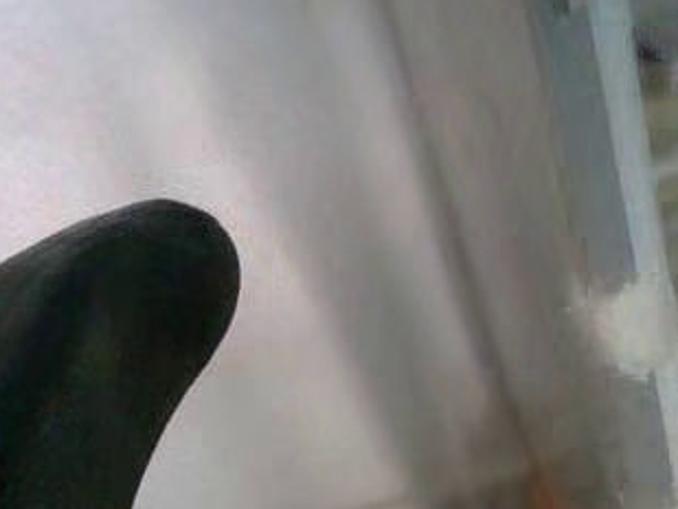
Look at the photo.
Query: Say which is nearer to the lens: pixel 128,5 or pixel 650,275.
Result: Pixel 650,275
Query: What is the depth value of pixel 516,483? In centimetres, please.
Result: 97.4 centimeters
Query: What's the distance to pixel 466,273 from the camera position? In centimetres, please.
Result: 82.2 centimeters
Query: Which would the camera see as farther away: pixel 650,404 or pixel 106,299?
Result: Pixel 650,404
